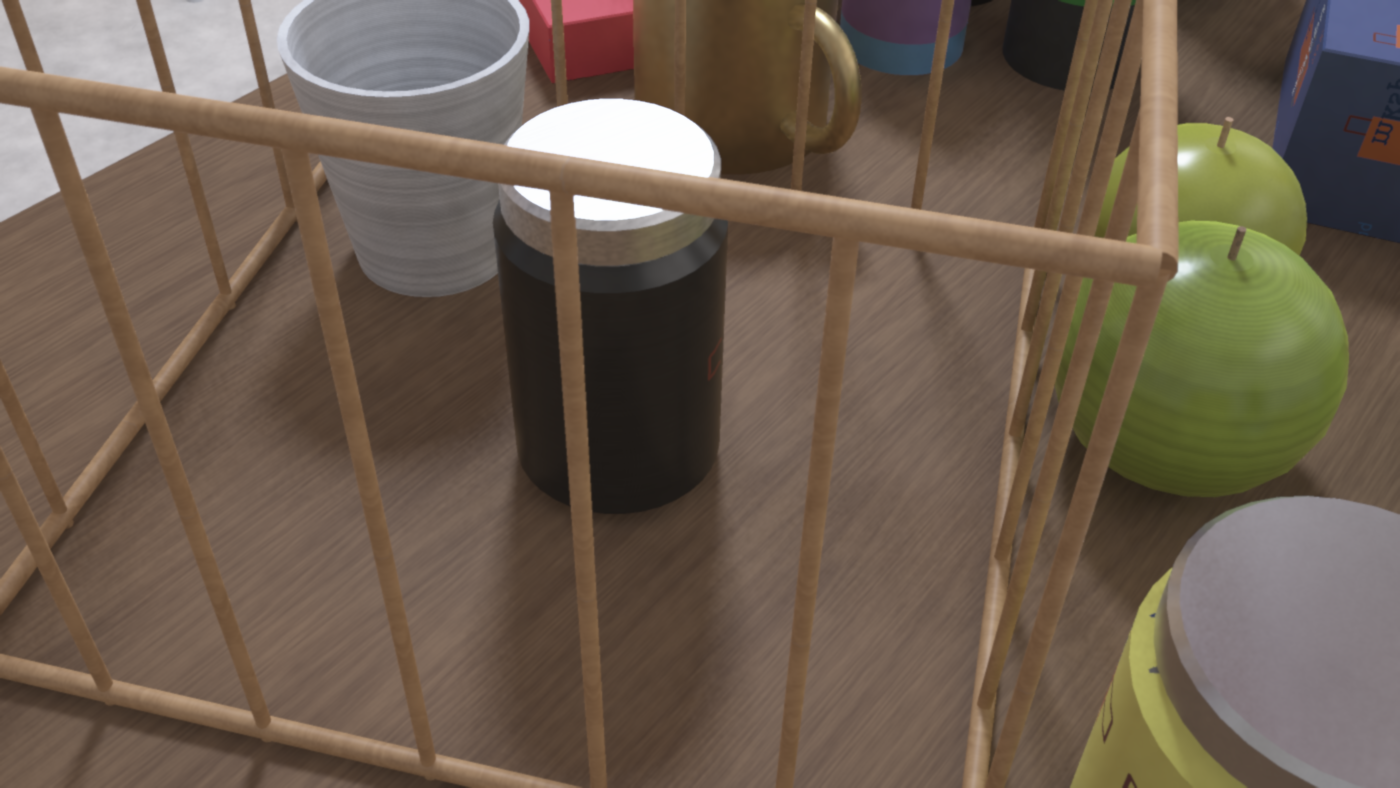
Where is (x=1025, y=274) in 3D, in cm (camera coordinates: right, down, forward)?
(11.7, -4.3, 50.4)

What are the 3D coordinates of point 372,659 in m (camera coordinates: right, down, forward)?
(-0.090, 0.073, 0.387)

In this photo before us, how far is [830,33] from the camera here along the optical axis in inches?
19.59

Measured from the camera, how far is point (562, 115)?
0.381m

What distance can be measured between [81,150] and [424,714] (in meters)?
1.483

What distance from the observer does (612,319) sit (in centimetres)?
36.5

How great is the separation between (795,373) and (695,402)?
8.0 centimetres

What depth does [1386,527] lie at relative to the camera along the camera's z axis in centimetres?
29.2

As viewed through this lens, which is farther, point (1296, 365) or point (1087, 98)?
point (1087, 98)

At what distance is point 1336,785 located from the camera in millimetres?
249

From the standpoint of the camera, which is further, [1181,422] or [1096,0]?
[1096,0]

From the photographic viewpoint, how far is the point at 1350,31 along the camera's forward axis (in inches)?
19.72

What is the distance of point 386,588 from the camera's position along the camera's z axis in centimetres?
30.5

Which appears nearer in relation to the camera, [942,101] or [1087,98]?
[1087,98]

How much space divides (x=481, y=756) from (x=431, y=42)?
25.9 centimetres

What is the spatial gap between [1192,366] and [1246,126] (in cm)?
24.5

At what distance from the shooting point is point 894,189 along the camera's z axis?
0.549 metres
